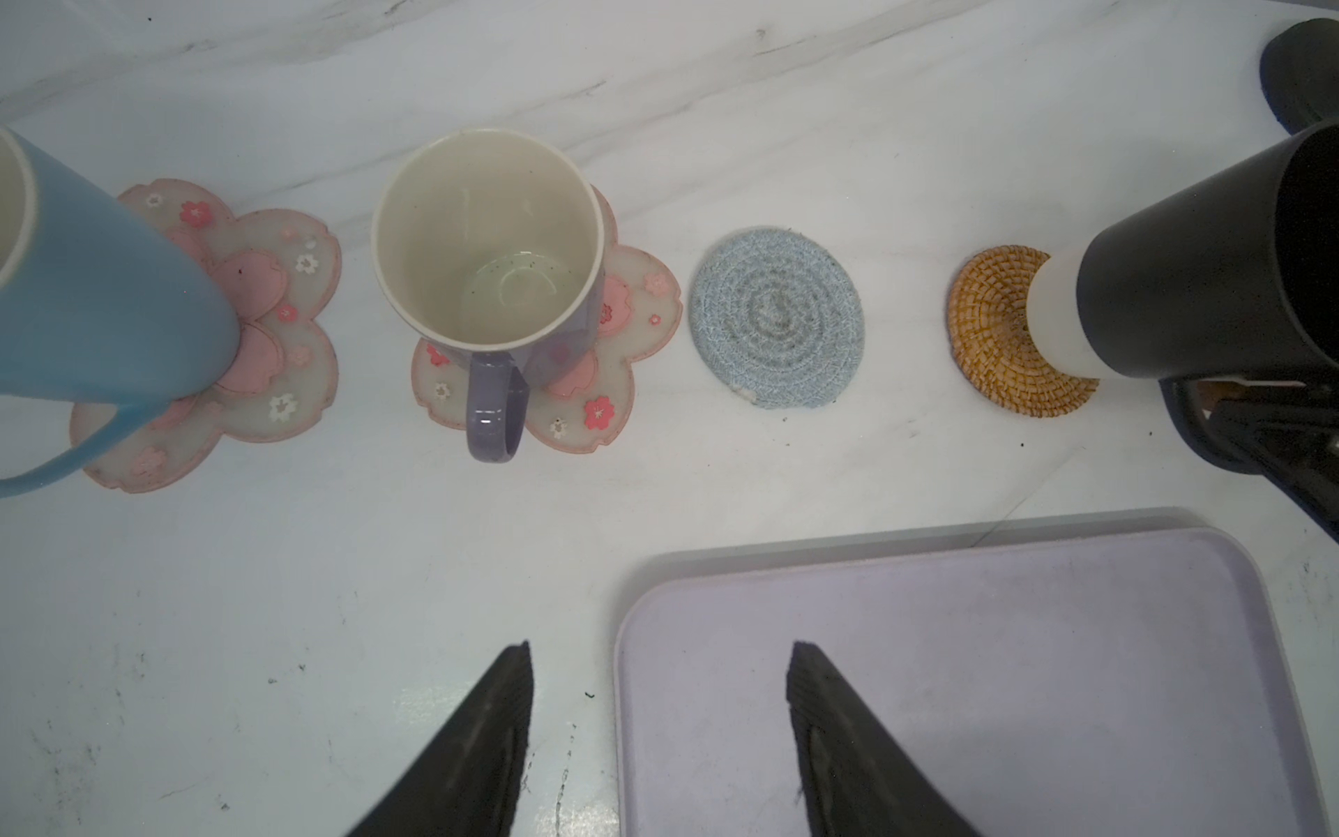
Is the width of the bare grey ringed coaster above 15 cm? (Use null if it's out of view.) Nope.
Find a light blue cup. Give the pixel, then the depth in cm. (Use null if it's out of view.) (110, 289), 17.0 cm
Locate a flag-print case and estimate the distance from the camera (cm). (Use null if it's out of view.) null
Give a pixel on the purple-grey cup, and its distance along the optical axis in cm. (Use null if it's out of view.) (492, 246), 25.2 cm
